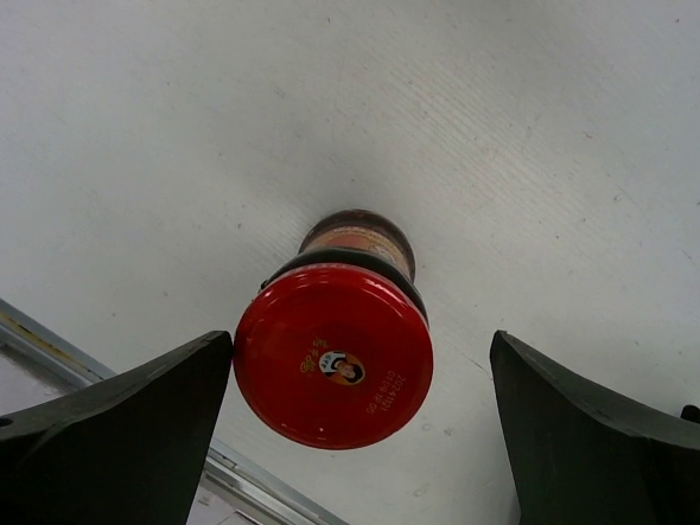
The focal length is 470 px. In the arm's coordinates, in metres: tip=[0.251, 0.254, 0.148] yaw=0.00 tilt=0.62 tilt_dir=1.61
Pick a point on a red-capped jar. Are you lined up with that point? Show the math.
Red-capped jar: pixel (333, 346)
Going straight down, the gripper lands at: (360, 343)
Error right in the picture ≈ -0.008 m
Error up in the picture ≈ -0.001 m
Picture right, in the arm's axes = (cos(yaw), sin(yaw)) = (cos(0.00), sin(0.00)) = (1.000, 0.000)
Picture up, in the arm's axes = (-sin(yaw), cos(yaw)) = (0.000, 1.000)
Move = error right × picture right + error up × picture up = -0.008 × (1.000, 0.000) + (-0.001) × (0.000, 1.000) = (-0.008, -0.001) m
Target = tip + move = (0.251, 0.254) + (-0.008, -0.001) = (0.243, 0.253) m
Distance to move = √((-0.008)² + (-0.001)²) = 0.008 m
Lined up (within 0.02 m)? 0.008 < 0.02, so yes
